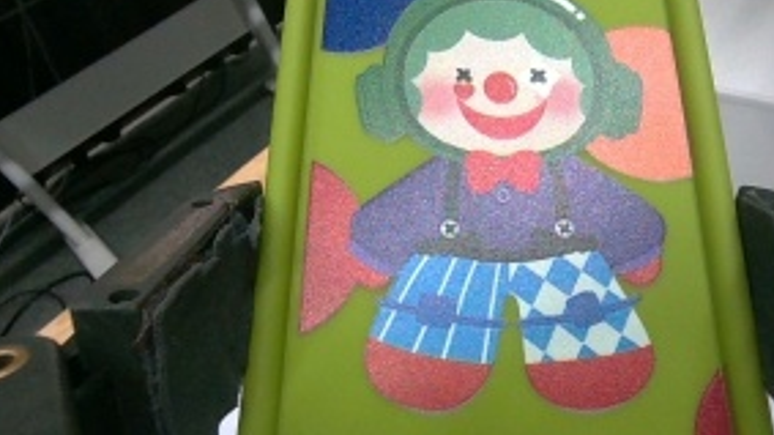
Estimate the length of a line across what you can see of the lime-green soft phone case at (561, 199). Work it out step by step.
Physical span ≈ 6.9 cm
Edge pixels: (266, 199), (731, 199)
Span in pixels = 731 - 266 = 465 px
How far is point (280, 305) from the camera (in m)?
0.083
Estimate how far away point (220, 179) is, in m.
1.690
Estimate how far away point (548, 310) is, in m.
0.084
